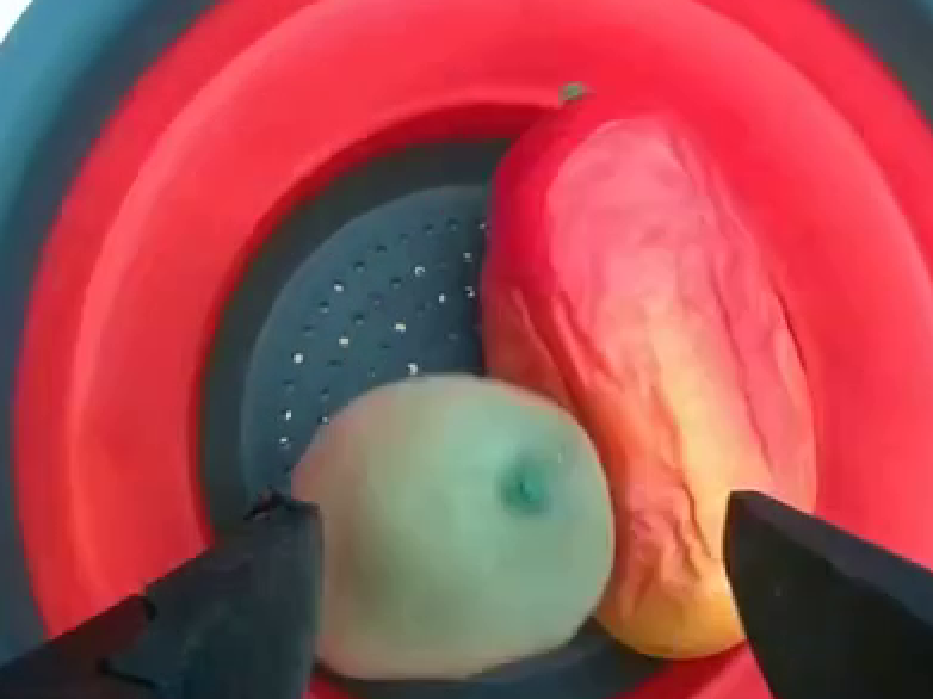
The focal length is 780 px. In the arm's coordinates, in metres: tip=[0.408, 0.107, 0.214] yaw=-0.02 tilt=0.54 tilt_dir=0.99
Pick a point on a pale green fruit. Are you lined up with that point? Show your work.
Pale green fruit: pixel (456, 521)
Going straight down, the gripper lands at: (490, 514)
Offset right in the image ≈ -0.005 m
Offset up in the image ≈ -0.001 m
Image right, in the arm's axes = (cos(yaw), sin(yaw)) = (cos(-0.02), sin(-0.02)) = (1.000, -0.020)
Image up, in the arm's axes = (-sin(yaw), cos(yaw)) = (0.020, 1.000)
Move = offset right × image right + offset up × image up = -0.005 × (1.000, -0.020) + (-0.001) × (0.020, 1.000) = (-0.005, -0.001) m
Target = tip + move = (0.408, 0.107) + (-0.005, -0.001) = (0.403, 0.106) m
Distance to move = √((-0.005)² + (-0.001)²) = 0.005 m
Lined up (within 0.02 m)? 0.005 < 0.02, so yes
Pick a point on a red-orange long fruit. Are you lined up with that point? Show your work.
Red-orange long fruit: pixel (659, 356)
Going straight down, the gripper lands at: (490, 514)
Offset right in the image ≈ 0.034 m
Offset up in the image ≈ 0.028 m
Image right, in the arm's axes = (cos(yaw), sin(yaw)) = (cos(-0.02), sin(-0.02)) = (1.000, -0.020)
Image up, in the arm's axes = (-sin(yaw), cos(yaw)) = (0.020, 1.000)
Move = offset right × image right + offset up × image up = 0.034 × (1.000, -0.020) + 0.028 × (0.020, 1.000) = (0.035, 0.027) m
Target = tip + move = (0.408, 0.107) + (0.035, 0.027) = (0.443, 0.134) m
Distance to move = √(0.035² + 0.027²) = 0.044 m
Lined up (within 0.02 m)? 0.044 ≥ 0.02, so no
